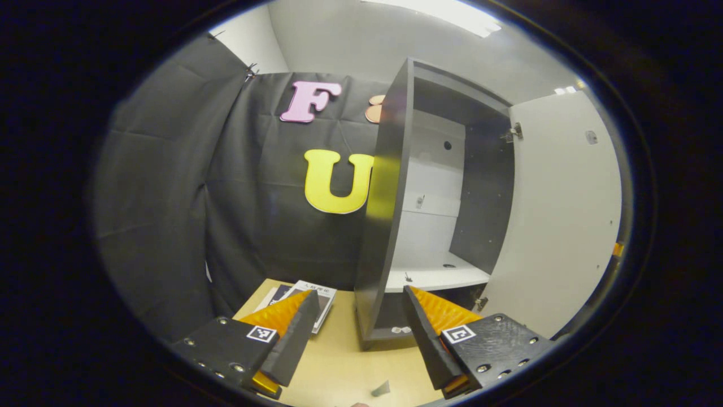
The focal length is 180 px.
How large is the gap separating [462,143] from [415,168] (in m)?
0.284

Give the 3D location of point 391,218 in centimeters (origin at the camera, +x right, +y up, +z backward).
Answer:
(6.1, -2.6, -34.0)

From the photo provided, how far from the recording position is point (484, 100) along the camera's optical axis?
0.357m

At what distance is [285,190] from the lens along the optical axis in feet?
2.610

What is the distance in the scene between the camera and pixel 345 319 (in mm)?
608

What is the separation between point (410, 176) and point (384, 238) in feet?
1.234

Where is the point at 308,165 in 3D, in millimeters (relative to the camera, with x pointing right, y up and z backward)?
(-245, 223, -819)

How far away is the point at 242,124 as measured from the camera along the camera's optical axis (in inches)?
28.33

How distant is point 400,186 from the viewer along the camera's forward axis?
0.329 m

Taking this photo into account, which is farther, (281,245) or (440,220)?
(281,245)

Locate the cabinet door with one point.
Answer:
(559, 215)

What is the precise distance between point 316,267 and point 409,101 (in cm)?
85.9

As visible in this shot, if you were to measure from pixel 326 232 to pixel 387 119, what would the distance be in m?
0.610

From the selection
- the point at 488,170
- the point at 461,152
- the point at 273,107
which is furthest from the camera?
the point at 273,107

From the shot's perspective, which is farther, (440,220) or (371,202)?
(440,220)

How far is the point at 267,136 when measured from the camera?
774 mm

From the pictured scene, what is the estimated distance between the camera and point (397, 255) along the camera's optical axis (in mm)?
612

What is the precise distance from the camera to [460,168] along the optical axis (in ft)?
2.203

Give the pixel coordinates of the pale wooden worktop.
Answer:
[339, 367]
